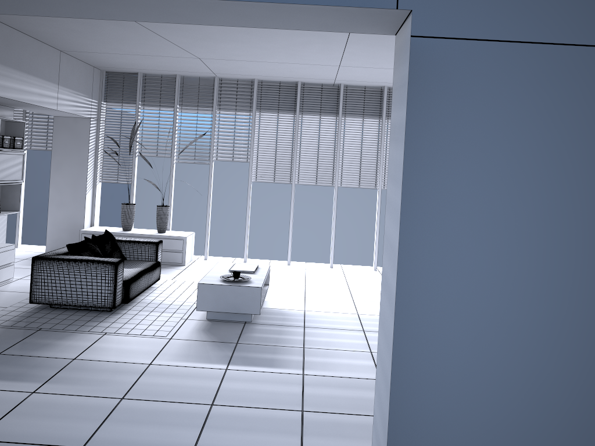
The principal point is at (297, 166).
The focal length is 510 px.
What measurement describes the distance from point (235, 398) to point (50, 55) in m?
5.41

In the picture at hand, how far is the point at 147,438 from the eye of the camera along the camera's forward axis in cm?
296

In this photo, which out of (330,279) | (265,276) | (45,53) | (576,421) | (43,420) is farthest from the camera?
(330,279)

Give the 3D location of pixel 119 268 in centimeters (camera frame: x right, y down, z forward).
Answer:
(-183, 106, 528)

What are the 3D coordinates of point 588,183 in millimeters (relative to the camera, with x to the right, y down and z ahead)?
(1282, 75, 2254)

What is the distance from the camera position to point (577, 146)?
2.26 meters

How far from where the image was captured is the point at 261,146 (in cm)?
860

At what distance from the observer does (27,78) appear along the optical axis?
6362 mm

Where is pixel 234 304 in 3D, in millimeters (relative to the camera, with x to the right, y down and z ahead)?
(-636, 1393, 5169)

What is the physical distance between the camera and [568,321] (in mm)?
2251

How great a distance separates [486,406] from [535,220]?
2.78 feet

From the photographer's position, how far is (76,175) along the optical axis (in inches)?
326

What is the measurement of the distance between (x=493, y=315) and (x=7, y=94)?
5841 millimetres

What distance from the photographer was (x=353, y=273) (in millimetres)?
8120

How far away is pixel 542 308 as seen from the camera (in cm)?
225

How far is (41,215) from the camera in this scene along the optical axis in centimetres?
1571

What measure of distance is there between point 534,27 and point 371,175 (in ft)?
20.8

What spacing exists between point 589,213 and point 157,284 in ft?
18.0

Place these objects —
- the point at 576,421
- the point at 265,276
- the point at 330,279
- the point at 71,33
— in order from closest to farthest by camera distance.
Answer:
the point at 576,421 < the point at 265,276 < the point at 71,33 < the point at 330,279

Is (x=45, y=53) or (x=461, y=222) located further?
(x=45, y=53)

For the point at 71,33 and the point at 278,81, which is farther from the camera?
the point at 278,81

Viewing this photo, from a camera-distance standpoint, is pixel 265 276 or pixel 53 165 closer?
pixel 265 276

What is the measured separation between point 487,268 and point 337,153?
6.23 meters
